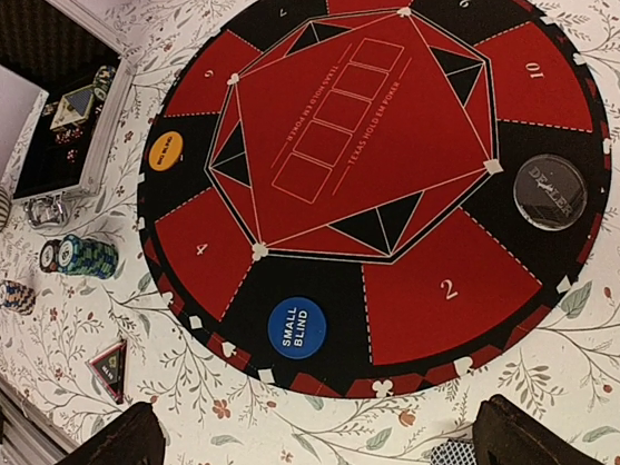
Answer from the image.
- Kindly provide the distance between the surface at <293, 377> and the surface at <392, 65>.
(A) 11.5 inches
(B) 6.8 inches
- A
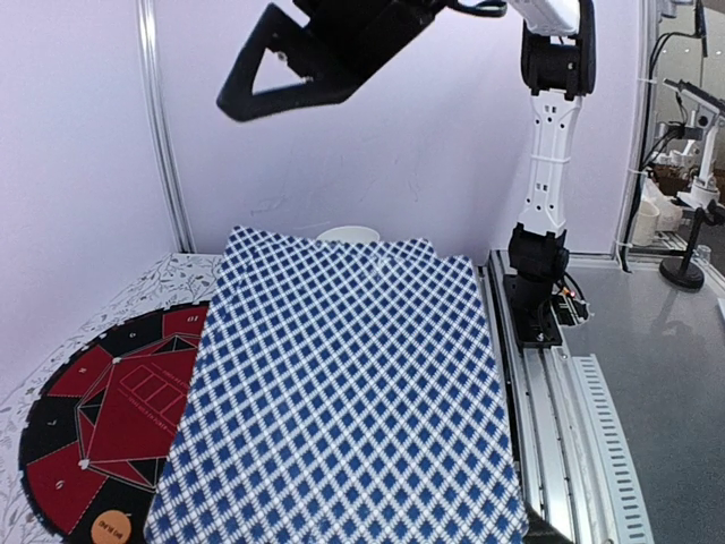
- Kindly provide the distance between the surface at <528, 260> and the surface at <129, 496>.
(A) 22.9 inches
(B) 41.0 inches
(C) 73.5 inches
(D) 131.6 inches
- A
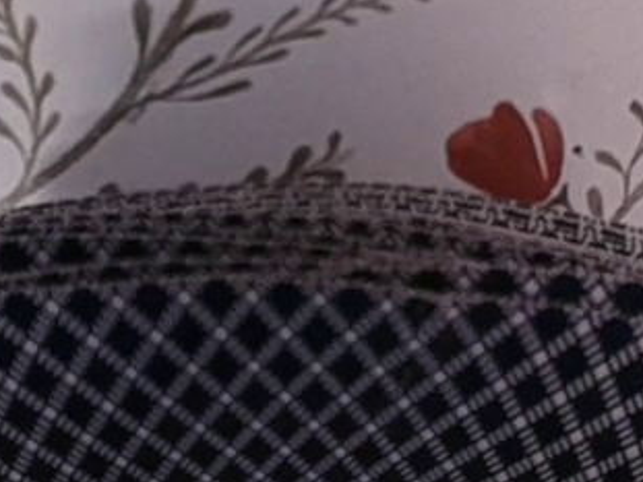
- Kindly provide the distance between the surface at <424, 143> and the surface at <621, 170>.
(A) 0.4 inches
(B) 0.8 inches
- B
